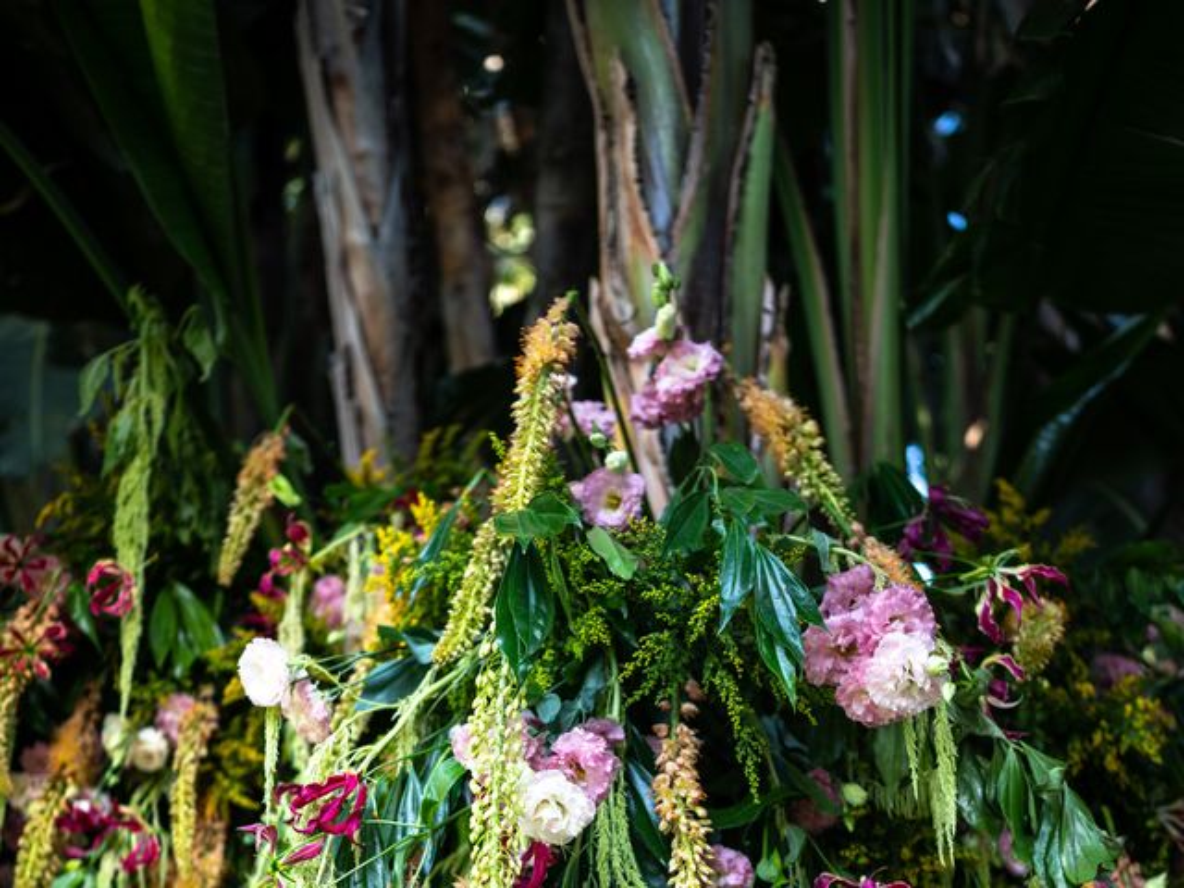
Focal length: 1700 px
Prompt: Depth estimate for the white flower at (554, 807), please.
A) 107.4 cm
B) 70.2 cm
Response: A

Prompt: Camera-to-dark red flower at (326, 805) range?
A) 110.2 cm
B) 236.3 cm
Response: A

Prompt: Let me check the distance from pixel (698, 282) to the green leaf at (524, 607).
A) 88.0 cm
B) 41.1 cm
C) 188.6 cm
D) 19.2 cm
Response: B

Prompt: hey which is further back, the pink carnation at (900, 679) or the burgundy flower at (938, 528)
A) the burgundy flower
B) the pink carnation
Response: A

